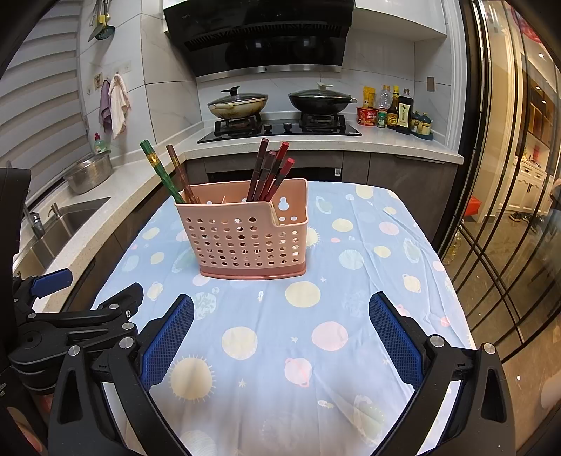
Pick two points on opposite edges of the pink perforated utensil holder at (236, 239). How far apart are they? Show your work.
Physical size: about 15.7 cm
Edge pixels: (240, 181), (245, 278)
Apparent size = sqrt((245 - 240)^2 + (278 - 181)^2) = 97 px
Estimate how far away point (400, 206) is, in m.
0.513
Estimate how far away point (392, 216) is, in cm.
47.2
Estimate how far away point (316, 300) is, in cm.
31.4
